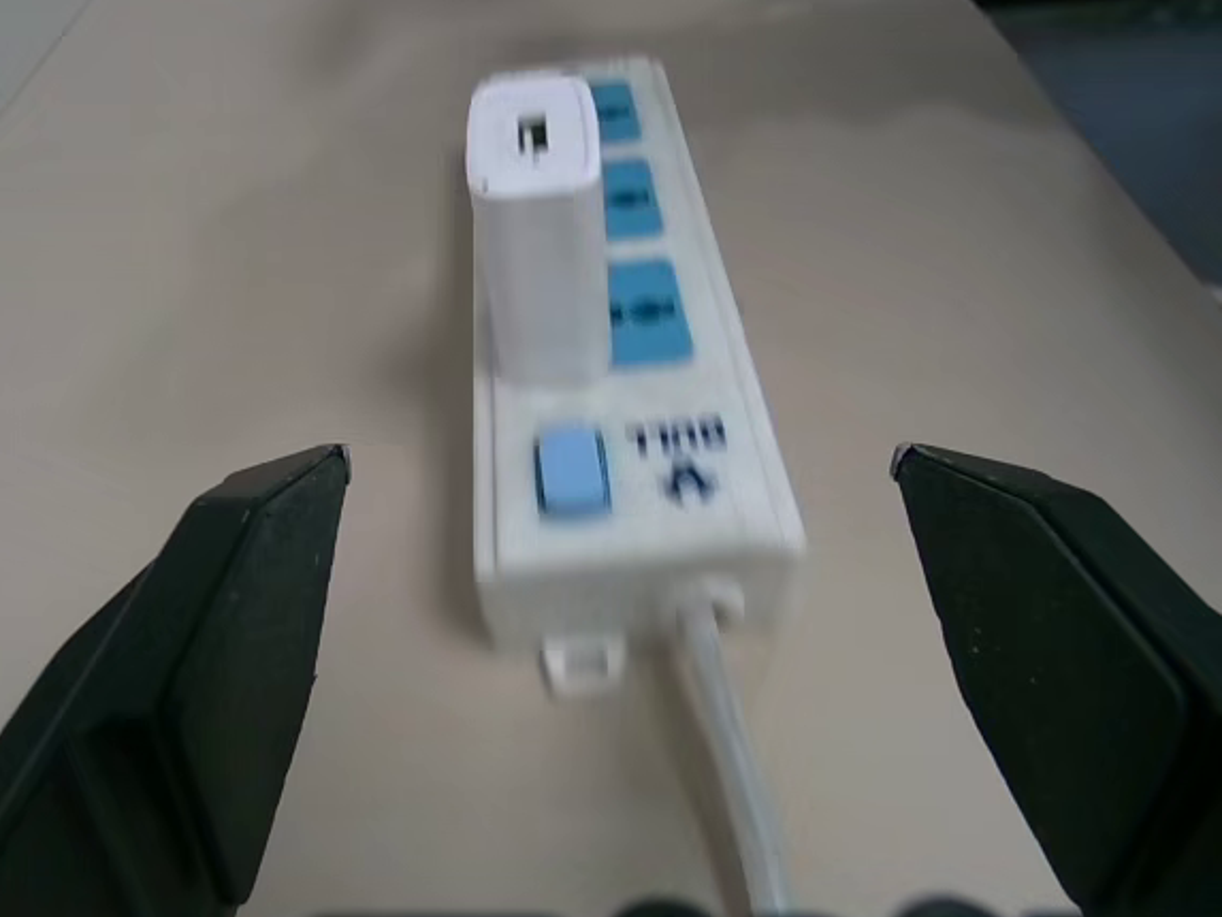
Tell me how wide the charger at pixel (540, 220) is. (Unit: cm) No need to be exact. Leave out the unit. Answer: 2
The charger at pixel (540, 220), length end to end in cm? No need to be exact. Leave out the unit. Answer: 6
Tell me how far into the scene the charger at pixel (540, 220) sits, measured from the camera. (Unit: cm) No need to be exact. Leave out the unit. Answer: 13
